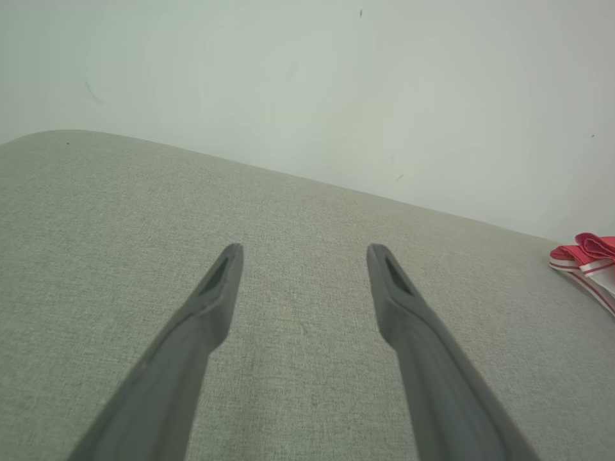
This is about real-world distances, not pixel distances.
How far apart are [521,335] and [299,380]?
0.721ft

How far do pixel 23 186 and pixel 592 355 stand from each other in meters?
0.559

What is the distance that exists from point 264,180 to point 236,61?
0.749ft

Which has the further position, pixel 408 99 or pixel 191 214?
pixel 408 99

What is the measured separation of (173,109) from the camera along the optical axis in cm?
52.1

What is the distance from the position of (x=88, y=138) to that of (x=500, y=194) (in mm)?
769

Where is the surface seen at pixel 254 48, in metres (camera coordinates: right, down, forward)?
(-0.086, -0.290, 0.484)

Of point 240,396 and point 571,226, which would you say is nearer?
point 240,396

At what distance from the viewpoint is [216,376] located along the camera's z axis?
0.185 metres

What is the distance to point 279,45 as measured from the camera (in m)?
0.486

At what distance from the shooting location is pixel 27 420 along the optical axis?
144mm

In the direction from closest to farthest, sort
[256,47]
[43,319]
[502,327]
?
[43,319] → [502,327] → [256,47]

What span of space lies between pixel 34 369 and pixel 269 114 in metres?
0.480

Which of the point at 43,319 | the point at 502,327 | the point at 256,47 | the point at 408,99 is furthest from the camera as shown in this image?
the point at 408,99

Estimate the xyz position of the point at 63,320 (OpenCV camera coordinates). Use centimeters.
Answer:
(-14.7, 5.4, 18.2)

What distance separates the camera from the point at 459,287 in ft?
1.042

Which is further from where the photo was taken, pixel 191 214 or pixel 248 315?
pixel 191 214

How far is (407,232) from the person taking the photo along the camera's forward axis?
0.392 meters

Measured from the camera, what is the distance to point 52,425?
146 mm

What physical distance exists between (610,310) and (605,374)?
13.9cm

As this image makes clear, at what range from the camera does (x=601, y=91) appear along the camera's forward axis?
0.577 metres

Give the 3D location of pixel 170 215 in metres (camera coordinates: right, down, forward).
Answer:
(-0.128, -0.014, 0.287)

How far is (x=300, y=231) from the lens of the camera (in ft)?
1.047
